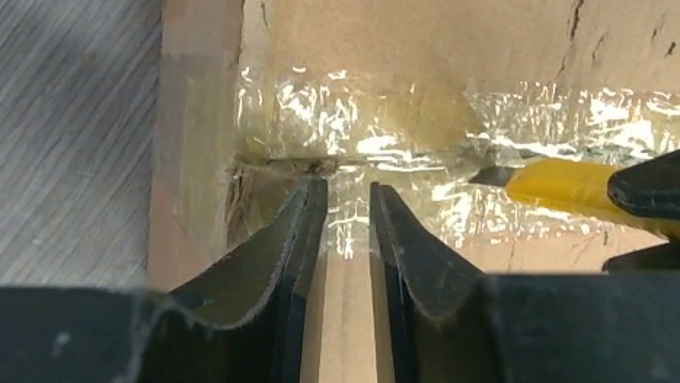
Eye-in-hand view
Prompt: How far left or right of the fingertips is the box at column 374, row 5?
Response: Close to 8 millimetres right.

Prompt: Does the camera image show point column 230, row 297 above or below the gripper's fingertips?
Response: In the camera image, point column 230, row 297 is below the gripper's fingertips.

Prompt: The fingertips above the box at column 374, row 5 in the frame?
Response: No.

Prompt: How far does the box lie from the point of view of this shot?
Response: It's 146 millimetres away.

